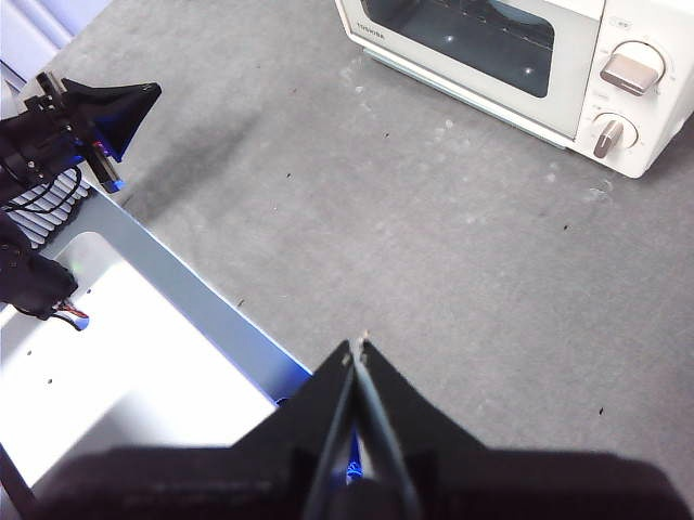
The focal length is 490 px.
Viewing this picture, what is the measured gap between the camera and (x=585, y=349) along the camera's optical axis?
413 millimetres

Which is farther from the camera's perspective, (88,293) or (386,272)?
(88,293)

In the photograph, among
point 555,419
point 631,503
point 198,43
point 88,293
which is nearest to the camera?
point 631,503

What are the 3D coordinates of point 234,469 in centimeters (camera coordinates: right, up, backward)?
(-1.3, -2.3, -5.5)

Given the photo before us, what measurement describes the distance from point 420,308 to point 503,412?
0.116 m

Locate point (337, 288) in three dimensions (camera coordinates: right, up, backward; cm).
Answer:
(-1.8, -3.1, -49.3)

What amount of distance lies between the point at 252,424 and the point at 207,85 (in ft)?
1.471

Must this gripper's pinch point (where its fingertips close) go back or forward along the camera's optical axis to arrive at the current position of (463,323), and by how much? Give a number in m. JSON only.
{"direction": "forward", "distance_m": 0.314}

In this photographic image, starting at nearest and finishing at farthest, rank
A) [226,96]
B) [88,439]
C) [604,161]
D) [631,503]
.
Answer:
[631,503] < [604,161] < [88,439] < [226,96]

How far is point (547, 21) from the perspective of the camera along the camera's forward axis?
35.9cm

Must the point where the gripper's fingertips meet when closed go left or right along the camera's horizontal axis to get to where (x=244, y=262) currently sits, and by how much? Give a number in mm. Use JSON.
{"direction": "left", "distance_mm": 121}

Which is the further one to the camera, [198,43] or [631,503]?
[198,43]

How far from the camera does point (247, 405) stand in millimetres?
464

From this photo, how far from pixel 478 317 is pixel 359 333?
112 mm

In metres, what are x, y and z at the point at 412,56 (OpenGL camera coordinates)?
(0.061, 0.218, -0.529)

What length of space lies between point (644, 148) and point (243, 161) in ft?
1.368

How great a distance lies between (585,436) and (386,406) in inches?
14.23

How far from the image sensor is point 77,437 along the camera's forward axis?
0.491m

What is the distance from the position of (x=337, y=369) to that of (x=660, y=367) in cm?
38.3

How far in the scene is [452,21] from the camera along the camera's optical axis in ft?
1.454

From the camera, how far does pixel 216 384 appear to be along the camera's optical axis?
0.481m

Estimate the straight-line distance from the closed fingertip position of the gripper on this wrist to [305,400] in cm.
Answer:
4.0

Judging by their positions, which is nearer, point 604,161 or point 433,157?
point 604,161

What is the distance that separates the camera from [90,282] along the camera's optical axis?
1.864 feet

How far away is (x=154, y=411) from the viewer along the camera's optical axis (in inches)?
19.05

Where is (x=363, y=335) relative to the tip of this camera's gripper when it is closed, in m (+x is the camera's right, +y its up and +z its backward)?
(0.008, -0.048, -0.333)

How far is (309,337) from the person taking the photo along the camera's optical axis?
480 millimetres
